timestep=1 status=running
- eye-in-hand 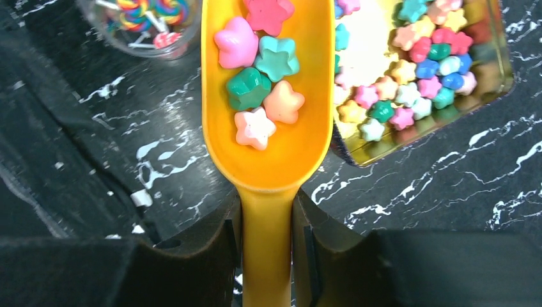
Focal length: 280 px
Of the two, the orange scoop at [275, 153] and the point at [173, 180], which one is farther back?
point at [173, 180]
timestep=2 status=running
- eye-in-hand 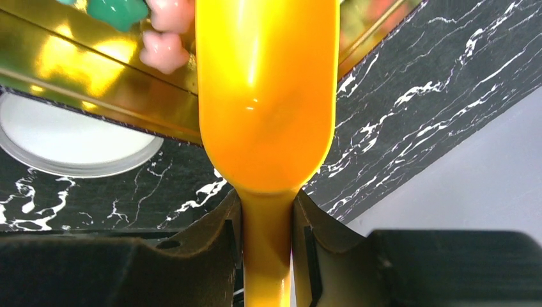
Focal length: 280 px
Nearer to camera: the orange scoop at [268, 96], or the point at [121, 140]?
orange scoop at [268, 96]
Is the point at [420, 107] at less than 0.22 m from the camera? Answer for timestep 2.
no
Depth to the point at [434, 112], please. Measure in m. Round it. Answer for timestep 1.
0.29
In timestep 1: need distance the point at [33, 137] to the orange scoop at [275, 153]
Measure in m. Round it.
0.25
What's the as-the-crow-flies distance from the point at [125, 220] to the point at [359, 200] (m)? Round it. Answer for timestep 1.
0.25
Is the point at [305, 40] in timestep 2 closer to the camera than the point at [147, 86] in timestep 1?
yes
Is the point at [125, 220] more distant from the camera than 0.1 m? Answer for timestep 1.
yes
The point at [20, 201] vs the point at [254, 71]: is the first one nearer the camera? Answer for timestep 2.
no
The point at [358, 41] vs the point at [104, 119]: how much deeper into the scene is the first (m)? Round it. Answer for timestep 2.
0.03
